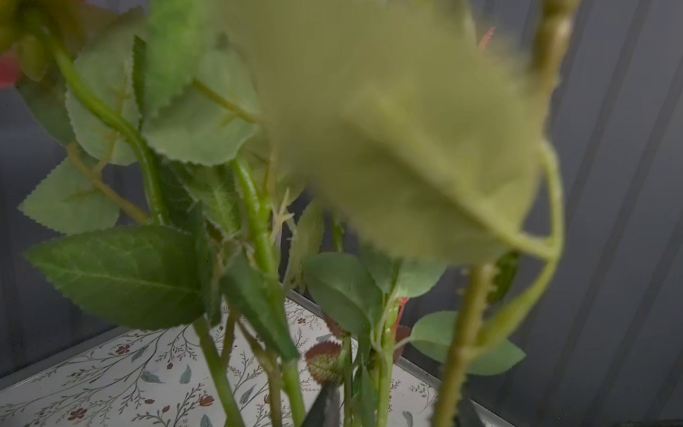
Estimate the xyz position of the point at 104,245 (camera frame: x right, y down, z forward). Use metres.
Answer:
(-0.070, 0.009, 0.117)

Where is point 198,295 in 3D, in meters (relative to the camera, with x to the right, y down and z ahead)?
(-0.049, 0.026, 0.130)

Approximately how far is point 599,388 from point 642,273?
0.540ft

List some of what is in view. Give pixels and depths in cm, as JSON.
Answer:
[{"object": "thorny green stem", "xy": [450, 373], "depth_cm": 8.0}]

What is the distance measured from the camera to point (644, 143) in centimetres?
35.3

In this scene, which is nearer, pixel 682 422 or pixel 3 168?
pixel 682 422

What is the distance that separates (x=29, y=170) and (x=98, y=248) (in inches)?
16.60

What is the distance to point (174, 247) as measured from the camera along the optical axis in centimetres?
12.5

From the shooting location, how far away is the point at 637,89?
0.347 meters

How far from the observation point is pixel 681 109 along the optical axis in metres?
0.327

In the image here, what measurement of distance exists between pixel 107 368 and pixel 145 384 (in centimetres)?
5.7

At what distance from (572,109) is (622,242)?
16.5 centimetres

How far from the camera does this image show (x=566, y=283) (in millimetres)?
432

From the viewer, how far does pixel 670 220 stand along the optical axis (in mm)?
352

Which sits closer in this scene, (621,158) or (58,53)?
(58,53)

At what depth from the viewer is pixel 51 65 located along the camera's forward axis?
0.479 ft

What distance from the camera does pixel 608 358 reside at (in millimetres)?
420
